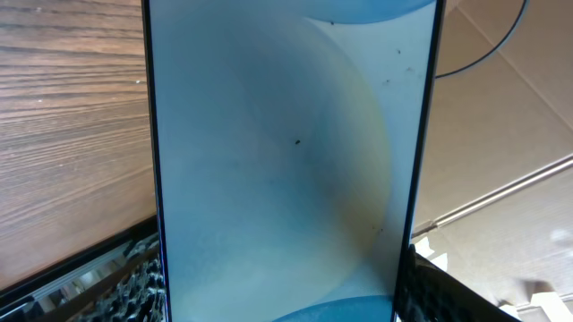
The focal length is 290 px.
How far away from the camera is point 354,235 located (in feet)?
0.275

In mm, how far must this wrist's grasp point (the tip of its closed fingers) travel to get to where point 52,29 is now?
143

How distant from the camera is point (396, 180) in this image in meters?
0.080

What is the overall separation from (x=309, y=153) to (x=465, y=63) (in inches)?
31.08

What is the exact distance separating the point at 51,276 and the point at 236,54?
1.507 feet

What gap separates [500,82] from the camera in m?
0.676

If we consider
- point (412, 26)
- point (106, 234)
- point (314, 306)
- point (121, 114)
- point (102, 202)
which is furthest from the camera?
point (106, 234)

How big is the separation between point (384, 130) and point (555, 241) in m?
0.921

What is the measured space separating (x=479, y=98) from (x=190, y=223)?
81.3cm

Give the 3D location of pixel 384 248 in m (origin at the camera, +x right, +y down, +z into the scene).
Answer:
(0.028, 0.025, 0.085)

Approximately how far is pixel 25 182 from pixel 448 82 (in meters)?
0.820

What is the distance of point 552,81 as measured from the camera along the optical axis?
0.629 meters

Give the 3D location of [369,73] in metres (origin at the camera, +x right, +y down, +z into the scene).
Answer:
(0.020, -0.022, 0.072)

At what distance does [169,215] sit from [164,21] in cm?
5.2

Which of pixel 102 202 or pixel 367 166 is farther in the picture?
pixel 102 202

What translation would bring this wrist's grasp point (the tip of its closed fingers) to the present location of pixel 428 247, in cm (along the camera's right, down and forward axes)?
(43.2, 22.9, 78.8)

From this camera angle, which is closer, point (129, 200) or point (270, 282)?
point (270, 282)

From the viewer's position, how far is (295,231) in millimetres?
84

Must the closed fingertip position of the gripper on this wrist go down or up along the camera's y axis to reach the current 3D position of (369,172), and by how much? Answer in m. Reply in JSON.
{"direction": "up", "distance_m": 0.031}

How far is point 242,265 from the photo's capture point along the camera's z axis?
0.087 m

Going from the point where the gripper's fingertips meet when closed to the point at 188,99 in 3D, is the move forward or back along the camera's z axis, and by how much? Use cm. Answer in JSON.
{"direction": "back", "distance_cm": 2.0}

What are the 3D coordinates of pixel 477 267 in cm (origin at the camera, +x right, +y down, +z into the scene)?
(54.6, 30.5, 82.5)

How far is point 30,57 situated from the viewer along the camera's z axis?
13.3 centimetres

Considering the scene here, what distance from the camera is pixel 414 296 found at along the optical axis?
82mm

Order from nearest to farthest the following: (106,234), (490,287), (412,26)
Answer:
(412,26) < (106,234) < (490,287)

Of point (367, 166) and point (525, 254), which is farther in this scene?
point (525, 254)

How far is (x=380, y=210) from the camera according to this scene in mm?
82
